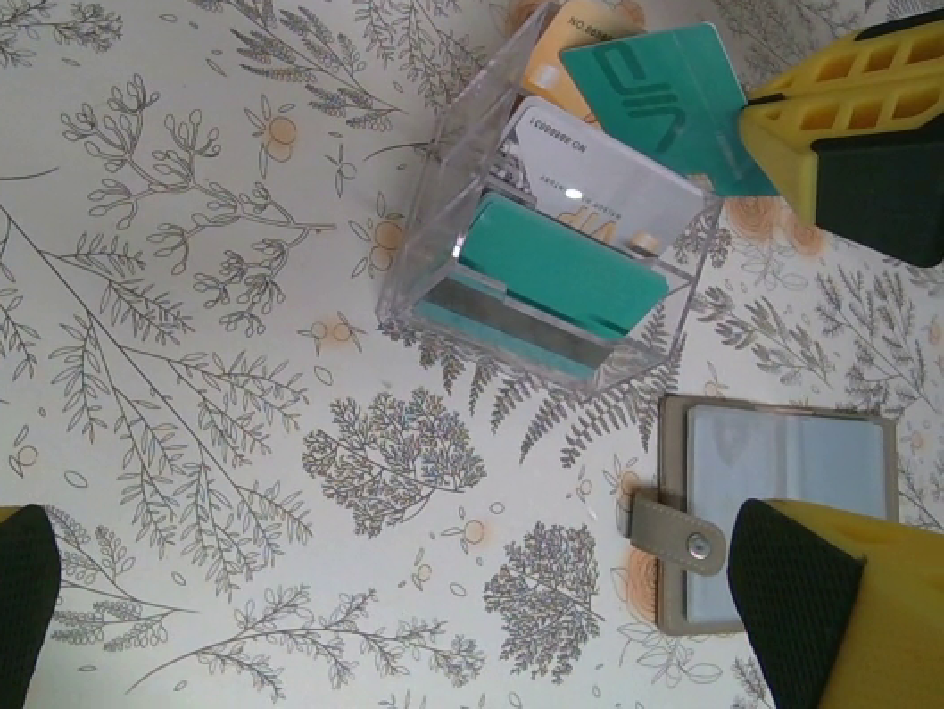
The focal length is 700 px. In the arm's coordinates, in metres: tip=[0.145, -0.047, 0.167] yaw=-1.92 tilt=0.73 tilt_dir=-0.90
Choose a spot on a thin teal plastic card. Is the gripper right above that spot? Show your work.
Thin teal plastic card: pixel (650, 93)
Going straight down, the gripper lands at: (194, 447)
Gap right in the image ≈ 0.136 m
Gap up in the image ≈ 0.118 m
Image right, in the arm's axes = (cos(yaw), sin(yaw)) = (cos(-1.92), sin(-1.92)) = (-0.342, -0.940)
Image up, in the arm's axes = (-sin(yaw), cos(yaw)) = (0.940, -0.342)
Move = gap right × image right + gap up × image up = 0.136 × (-0.342, -0.940) + 0.118 × (0.940, -0.342) = (0.064, -0.168) m
New position = tip + move = (0.145, -0.047) + (0.064, -0.168) = (0.209, -0.215) m
Length of the move = √(0.064² + (-0.168)²) = 0.180 m
Lined up (within 0.02 m)? 0.180 ≥ 0.02, so no
